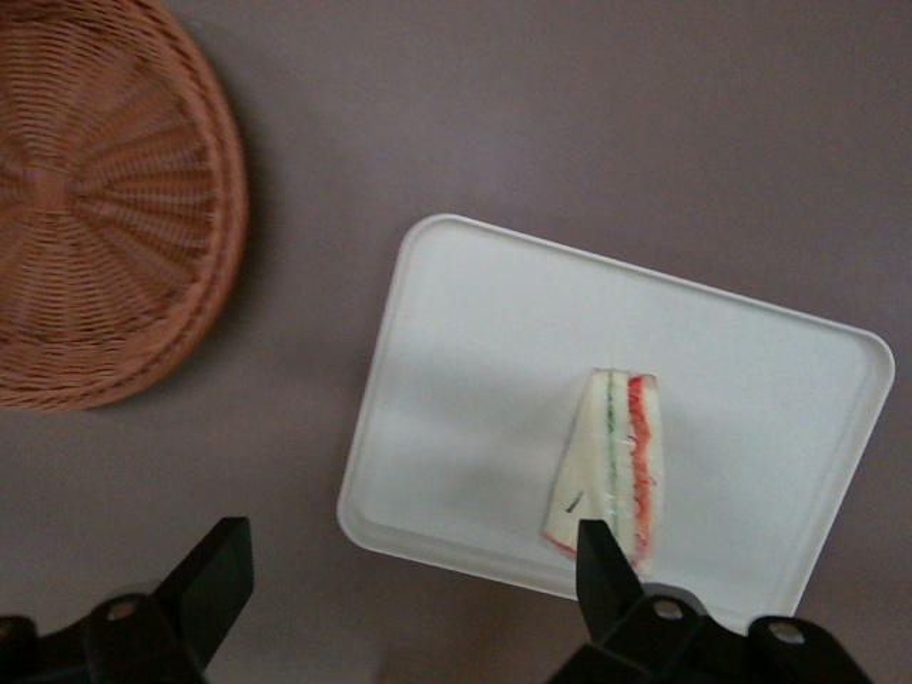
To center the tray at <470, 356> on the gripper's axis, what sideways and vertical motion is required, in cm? 2.2 centimeters right and 0.5 centimeters up to line up with the tray at <470, 356>.
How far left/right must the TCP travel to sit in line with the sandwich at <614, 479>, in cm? 11.6 centimeters right or so.
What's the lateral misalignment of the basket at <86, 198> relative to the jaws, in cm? Maybe 24.6 centimeters left.
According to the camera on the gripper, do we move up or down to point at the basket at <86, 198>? Head up to aim at the basket at <86, 198>.
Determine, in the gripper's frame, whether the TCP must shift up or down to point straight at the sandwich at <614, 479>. For pointing at the sandwich at <614, 479>, the required vertical shift in the tool frame is down.
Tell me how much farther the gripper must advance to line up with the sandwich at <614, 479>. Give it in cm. That'd be 19.4 centimeters.
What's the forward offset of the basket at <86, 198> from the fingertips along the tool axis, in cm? Around 24.1 centimeters to go.
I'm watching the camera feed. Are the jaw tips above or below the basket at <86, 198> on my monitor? In the image, the jaw tips are below the basket at <86, 198>.
